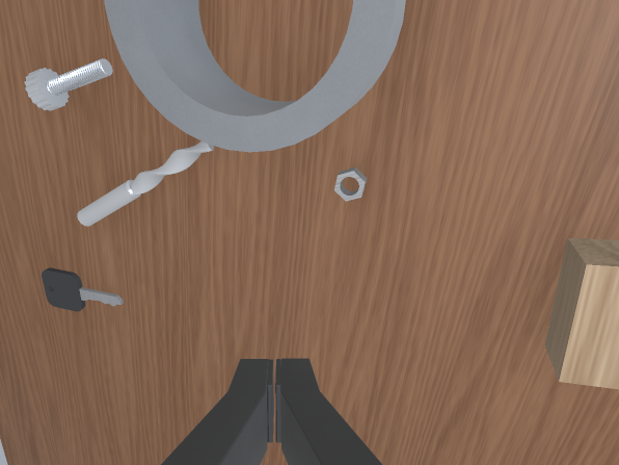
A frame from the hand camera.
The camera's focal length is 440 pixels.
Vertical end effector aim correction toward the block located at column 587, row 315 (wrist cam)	up
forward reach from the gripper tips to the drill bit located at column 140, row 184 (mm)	95
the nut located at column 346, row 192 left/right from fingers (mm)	right 32
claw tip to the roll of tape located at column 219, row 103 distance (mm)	108
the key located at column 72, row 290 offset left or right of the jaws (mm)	left 133
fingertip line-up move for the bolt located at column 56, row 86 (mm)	left 108 and up 108
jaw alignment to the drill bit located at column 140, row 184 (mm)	left 72 and up 60
